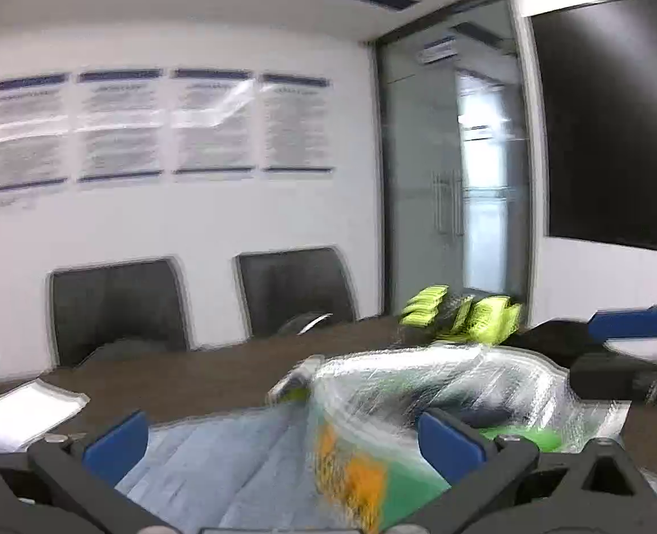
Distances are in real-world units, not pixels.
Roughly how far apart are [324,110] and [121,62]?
5.299 feet

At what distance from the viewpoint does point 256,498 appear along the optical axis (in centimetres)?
42.6

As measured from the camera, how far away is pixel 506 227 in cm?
274.7

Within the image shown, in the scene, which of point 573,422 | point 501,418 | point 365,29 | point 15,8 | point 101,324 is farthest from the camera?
point 365,29

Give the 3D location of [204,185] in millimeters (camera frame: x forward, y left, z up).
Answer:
(2898, 865, 585)

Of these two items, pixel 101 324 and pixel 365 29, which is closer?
pixel 101 324

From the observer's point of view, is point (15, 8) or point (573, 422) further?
point (15, 8)

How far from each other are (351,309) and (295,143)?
187.2 cm

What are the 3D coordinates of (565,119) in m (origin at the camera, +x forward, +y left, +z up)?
(2.064, -1.360, 0.859)

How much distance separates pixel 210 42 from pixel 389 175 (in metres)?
1.83

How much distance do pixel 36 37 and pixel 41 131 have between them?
730mm

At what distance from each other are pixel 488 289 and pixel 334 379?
2.69 m

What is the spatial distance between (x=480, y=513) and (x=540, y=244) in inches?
103.23

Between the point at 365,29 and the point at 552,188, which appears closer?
the point at 552,188

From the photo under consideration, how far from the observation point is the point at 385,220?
3684 millimetres

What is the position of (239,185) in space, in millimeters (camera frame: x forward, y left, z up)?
(3025, 638, 601)

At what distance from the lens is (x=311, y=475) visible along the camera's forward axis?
46.9 centimetres

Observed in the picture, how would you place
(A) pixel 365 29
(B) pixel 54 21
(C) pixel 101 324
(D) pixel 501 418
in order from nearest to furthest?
1. (D) pixel 501 418
2. (C) pixel 101 324
3. (B) pixel 54 21
4. (A) pixel 365 29

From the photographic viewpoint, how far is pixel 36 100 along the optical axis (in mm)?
2224

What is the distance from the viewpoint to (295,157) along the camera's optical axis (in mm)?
3218

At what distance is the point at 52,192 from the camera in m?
2.37

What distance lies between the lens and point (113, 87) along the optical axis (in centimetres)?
248.7

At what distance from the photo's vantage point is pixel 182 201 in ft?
9.29
